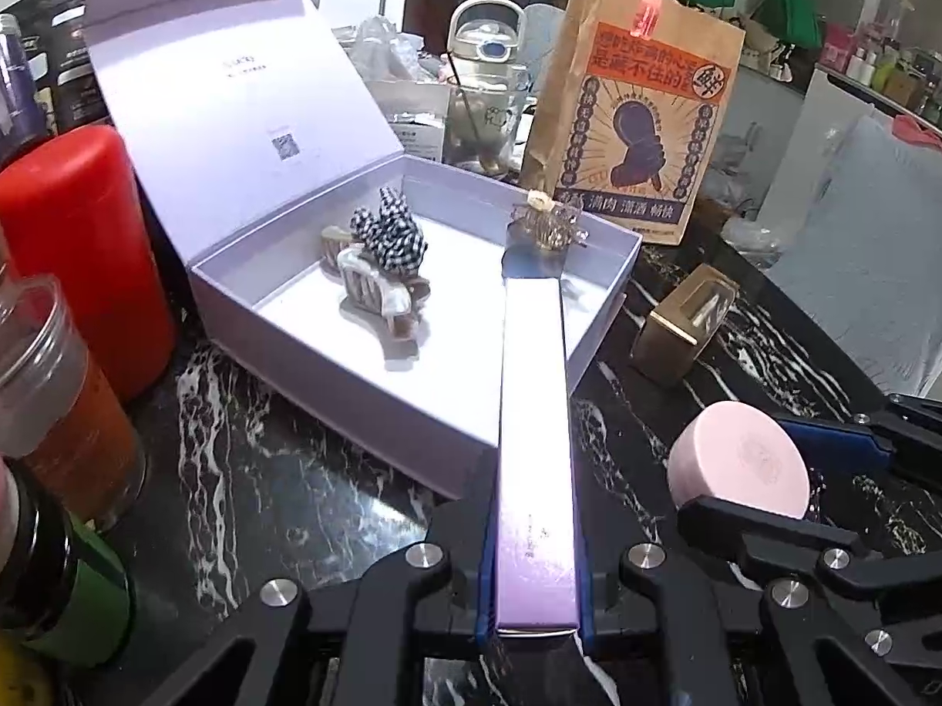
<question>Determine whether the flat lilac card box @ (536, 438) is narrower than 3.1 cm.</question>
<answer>Yes.</answer>
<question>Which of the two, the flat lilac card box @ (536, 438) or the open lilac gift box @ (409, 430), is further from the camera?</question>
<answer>open lilac gift box</answer>
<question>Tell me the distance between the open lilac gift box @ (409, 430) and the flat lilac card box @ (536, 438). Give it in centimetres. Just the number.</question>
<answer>12.3</answer>
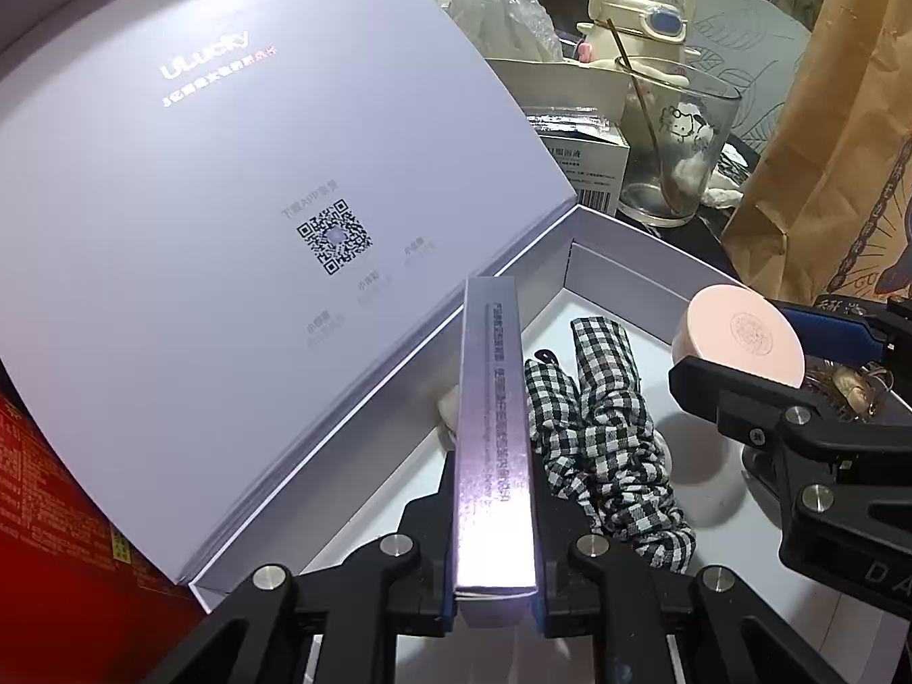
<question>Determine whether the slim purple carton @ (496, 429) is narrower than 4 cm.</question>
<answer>Yes.</answer>
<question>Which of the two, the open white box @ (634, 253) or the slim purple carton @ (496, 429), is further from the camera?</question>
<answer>open white box</answer>
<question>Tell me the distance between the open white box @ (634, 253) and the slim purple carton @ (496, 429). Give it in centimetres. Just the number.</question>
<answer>12.8</answer>
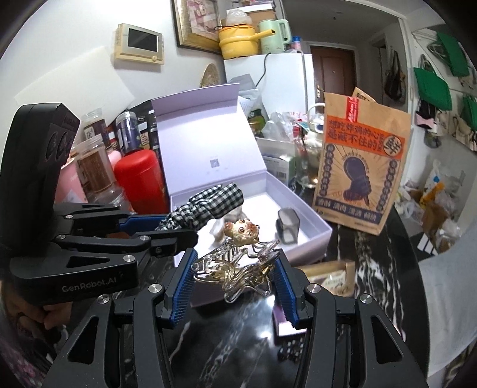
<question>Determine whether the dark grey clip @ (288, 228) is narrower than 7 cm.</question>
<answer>Yes.</answer>
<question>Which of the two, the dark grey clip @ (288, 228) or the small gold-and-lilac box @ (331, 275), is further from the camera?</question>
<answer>dark grey clip</answer>
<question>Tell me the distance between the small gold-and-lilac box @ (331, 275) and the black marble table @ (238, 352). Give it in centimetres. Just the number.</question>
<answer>14.6</answer>
